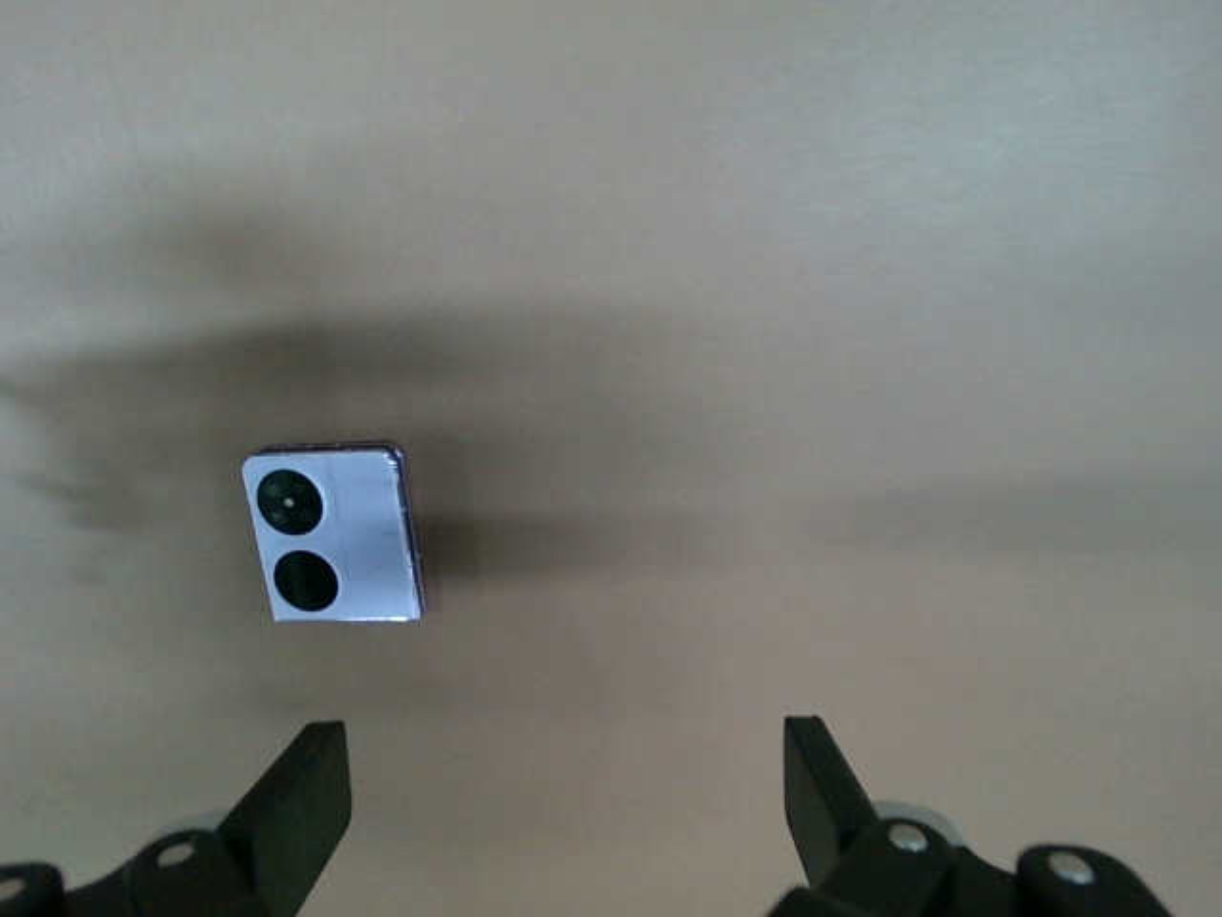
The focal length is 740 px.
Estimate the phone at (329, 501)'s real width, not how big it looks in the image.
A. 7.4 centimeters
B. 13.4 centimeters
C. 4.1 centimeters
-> A
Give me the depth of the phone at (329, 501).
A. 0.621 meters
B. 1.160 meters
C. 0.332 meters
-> C
